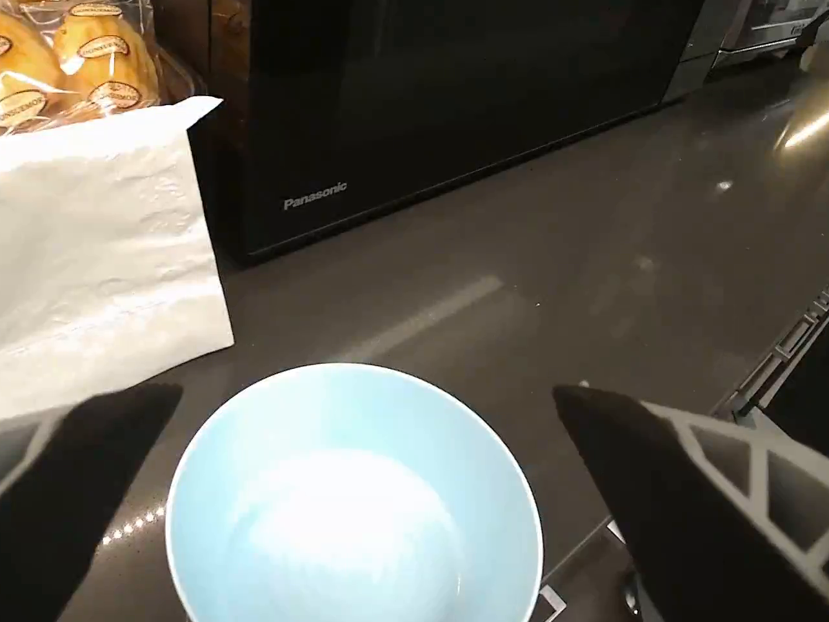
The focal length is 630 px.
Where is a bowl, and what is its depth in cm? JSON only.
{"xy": [355, 542], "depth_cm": 22.8}
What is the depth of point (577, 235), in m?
0.404
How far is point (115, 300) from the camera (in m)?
0.253
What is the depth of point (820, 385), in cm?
115.8
